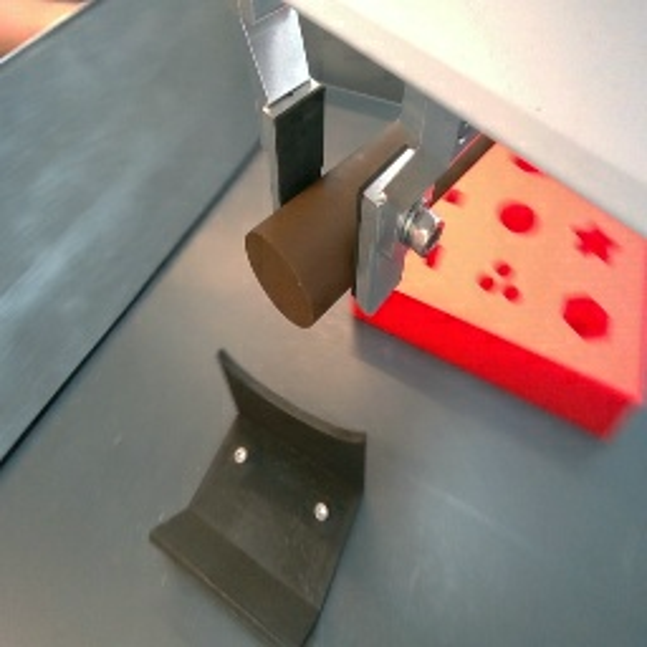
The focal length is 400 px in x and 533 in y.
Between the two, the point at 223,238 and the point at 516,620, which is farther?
the point at 223,238

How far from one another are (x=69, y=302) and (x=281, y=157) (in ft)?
1.151

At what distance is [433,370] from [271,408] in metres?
0.154

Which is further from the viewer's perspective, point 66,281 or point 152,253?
point 152,253

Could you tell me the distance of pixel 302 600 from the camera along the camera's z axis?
0.273 m

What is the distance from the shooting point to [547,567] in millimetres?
278

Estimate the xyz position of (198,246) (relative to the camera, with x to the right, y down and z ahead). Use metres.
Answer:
(-0.138, -0.068, 0.461)

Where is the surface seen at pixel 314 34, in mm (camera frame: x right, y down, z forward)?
(-2, -323, 583)

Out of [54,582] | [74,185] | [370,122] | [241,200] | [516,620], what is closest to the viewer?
[516,620]

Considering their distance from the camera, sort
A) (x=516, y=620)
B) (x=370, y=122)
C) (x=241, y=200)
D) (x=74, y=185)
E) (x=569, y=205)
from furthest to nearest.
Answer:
(x=370, y=122) > (x=241, y=200) > (x=74, y=185) > (x=569, y=205) > (x=516, y=620)

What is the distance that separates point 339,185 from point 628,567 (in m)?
0.301

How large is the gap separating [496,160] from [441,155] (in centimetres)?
36.3

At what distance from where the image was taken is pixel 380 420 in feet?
1.120

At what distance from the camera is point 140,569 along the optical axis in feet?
0.980

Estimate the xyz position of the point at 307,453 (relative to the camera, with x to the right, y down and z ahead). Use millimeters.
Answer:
(-7, 79, 317)

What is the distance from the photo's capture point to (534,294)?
0.328m

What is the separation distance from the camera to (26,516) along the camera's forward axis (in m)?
0.325

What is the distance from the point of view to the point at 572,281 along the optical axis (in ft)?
1.087

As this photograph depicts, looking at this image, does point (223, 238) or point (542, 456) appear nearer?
point (542, 456)

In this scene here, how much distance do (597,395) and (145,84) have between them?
1.687 ft

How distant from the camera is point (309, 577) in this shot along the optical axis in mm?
281

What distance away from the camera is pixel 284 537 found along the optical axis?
0.296 m

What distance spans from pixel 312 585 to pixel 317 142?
9.26 inches
